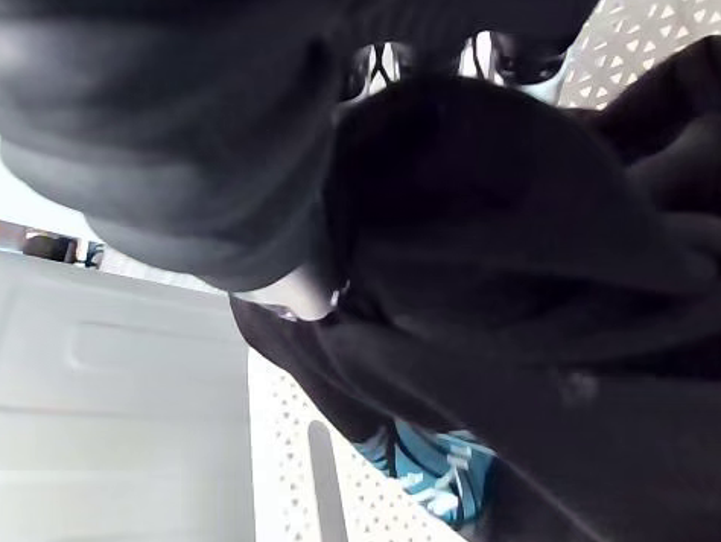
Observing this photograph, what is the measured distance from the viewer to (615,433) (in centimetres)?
8.0

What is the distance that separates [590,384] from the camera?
8.3cm

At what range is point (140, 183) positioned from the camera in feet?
0.196

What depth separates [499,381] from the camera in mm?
89

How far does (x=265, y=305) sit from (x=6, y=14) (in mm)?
65

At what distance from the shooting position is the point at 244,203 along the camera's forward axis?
2.64 inches

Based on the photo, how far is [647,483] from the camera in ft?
0.258

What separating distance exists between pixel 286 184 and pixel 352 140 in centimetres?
2.5

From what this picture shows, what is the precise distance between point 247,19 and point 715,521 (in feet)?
0.318

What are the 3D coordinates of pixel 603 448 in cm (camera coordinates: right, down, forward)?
(4.0, 2.9, 8.1)

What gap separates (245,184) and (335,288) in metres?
0.036

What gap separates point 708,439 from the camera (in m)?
0.076

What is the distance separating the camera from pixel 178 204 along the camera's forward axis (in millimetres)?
64

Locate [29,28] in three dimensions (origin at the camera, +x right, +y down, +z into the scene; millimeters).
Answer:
(-30, -22, 43)

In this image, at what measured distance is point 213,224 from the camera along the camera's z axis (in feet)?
0.224

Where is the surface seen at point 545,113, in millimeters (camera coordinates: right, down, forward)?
(32, -28, 86)

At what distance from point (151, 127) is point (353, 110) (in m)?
0.045
